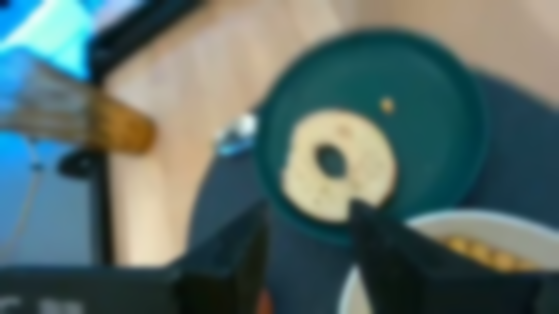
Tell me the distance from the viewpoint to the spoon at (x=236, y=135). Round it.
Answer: 0.31 m or so.
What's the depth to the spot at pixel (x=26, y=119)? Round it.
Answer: That's 0.28 m.
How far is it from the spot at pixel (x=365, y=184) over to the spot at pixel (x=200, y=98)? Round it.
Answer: About 0.25 m apart.
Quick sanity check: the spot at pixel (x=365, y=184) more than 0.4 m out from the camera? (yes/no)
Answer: No.
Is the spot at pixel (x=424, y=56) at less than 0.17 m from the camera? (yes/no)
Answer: No.
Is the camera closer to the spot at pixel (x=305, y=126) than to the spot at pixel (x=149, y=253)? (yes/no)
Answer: Yes.
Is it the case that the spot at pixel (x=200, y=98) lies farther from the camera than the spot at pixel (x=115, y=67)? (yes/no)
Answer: No.
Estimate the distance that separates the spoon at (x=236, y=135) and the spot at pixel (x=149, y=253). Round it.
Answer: Best guess: 0.19 m.
